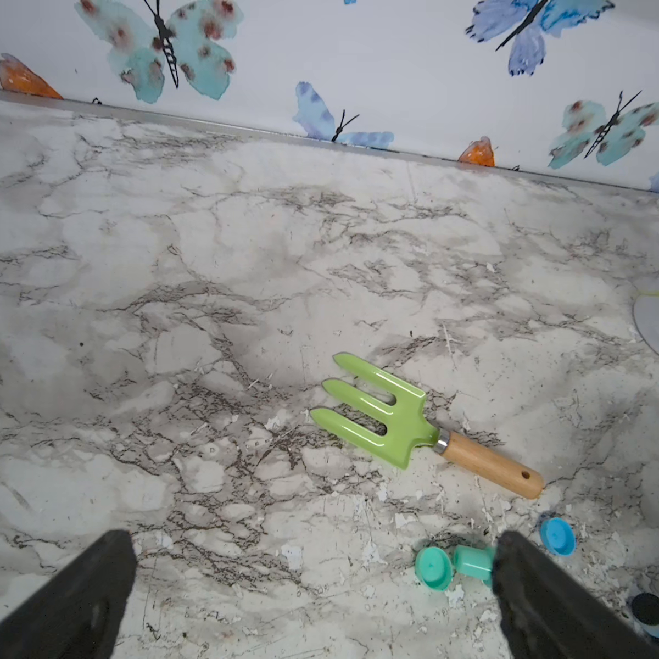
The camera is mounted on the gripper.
With 12 o'clock as straight ahead, which is closer to the direction of the wooden handle for a viewer at the camera looking where it looks: 3 o'clock or 9 o'clock?
3 o'clock
Gripper's leading side when heading for the blue cap at (557, 534), camera view: left or right?
right
